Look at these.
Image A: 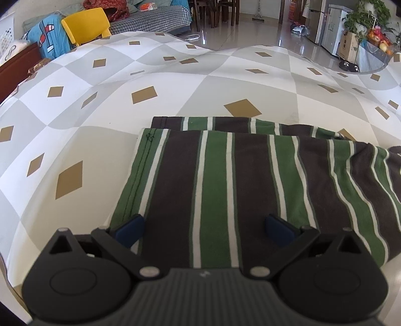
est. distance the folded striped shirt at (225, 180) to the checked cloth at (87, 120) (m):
0.260
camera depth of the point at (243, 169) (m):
0.183
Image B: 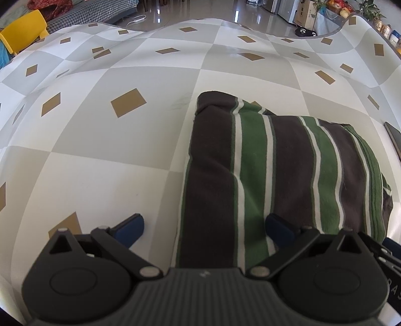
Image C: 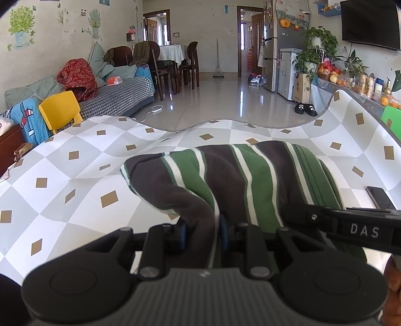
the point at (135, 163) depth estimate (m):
0.160
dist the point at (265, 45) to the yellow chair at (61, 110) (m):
3.230
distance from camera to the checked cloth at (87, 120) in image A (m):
0.269
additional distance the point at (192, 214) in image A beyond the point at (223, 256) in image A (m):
0.023
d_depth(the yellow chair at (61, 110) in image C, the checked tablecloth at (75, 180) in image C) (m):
0.212
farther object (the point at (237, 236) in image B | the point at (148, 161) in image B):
point at (148, 161) in image B
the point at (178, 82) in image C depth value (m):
2.645
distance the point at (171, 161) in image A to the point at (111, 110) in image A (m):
0.175
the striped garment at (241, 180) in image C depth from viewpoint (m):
0.168
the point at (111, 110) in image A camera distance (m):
0.274
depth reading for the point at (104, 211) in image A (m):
0.163
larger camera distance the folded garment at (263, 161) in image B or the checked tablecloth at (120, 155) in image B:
checked tablecloth
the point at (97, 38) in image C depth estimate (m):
1.660
